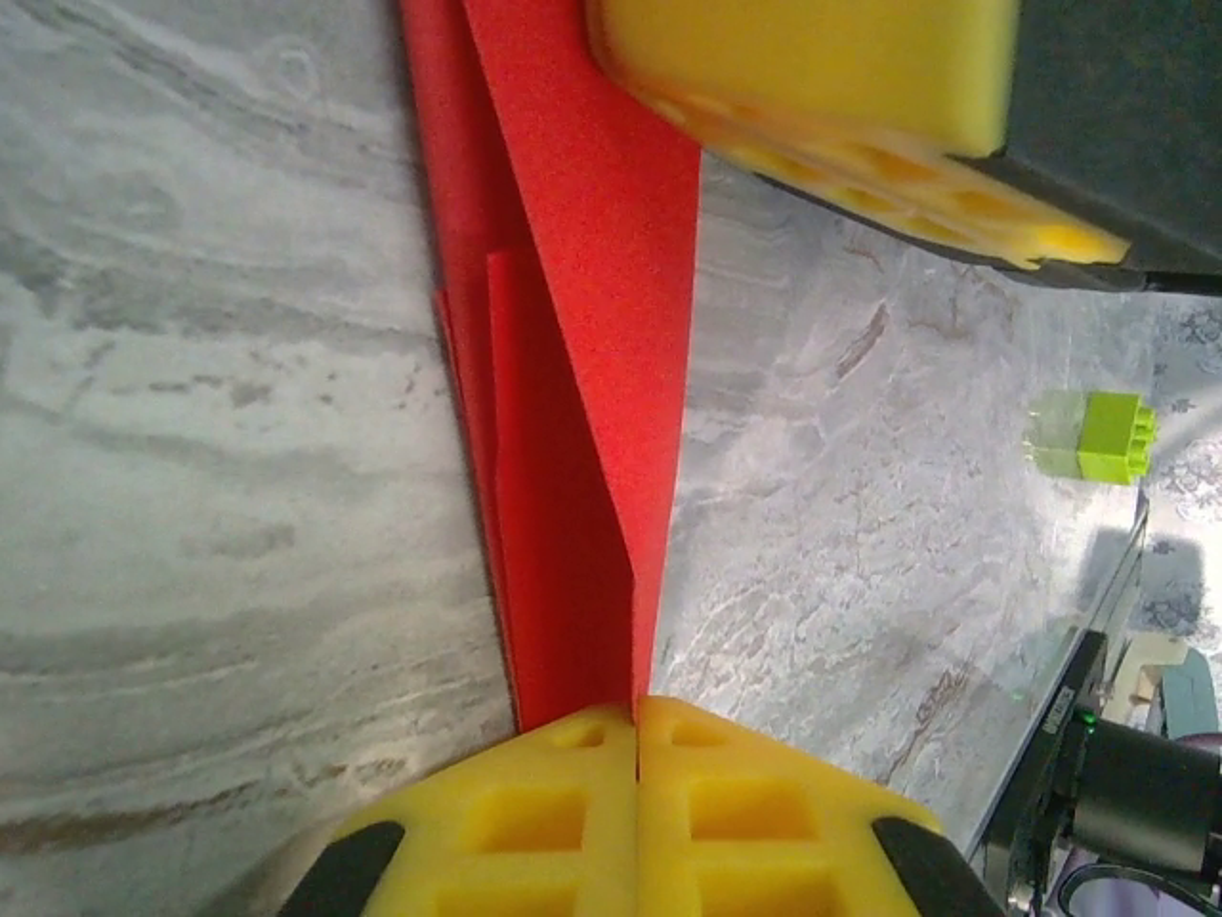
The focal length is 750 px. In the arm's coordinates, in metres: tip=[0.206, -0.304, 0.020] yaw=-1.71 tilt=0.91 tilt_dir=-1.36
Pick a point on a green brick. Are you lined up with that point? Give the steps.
Green brick: at (1093, 432)
Spot straight below the gripper: (586, 721)
Error right in the picture ≈ 0.318 m
Error up in the picture ≈ 0.005 m
Picture right, in the arm's axes = (cos(yaw), sin(yaw)) = (cos(-1.71), sin(-1.71)) = (-0.139, -0.990)
Picture up, in the arm's axes = (-sin(yaw), cos(yaw)) = (0.990, -0.139)
Move = error right * picture right + error up * picture up = 0.318 * (-0.139, -0.990) + 0.005 * (0.990, -0.139) = (-0.039, -0.316) m
Goal = tip + move = (0.206, -0.304) + (-0.039, -0.316) = (0.167, -0.620) m
Distance to move = sqrt((-0.039)^2 + (-0.316)^2) = 0.318 m
Lined up (within 0.02 m)? 0.318 >= 0.02, so no
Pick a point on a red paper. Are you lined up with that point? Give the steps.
Red paper: at (575, 383)
Spot straight below the gripper: (586, 721)
Error right in the picture ≈ -0.010 m
Error up in the picture ≈ 0.044 m
Picture right, in the arm's axes = (cos(yaw), sin(yaw)) = (cos(-1.71), sin(-1.71)) = (-0.139, -0.990)
Picture up, in the arm's axes = (-sin(yaw), cos(yaw)) = (0.990, -0.139)
Move = error right * picture right + error up * picture up = -0.010 * (-0.139, -0.990) + 0.044 * (0.990, -0.139) = (0.045, 0.004) m
Goal = tip + move = (0.206, -0.304) + (0.045, 0.004) = (0.251, -0.300) m
Distance to move = sqrt(0.045^2 + 0.004^2) = 0.045 m
Lined up (within 0.02 m)? 0.045 >= 0.02, so no
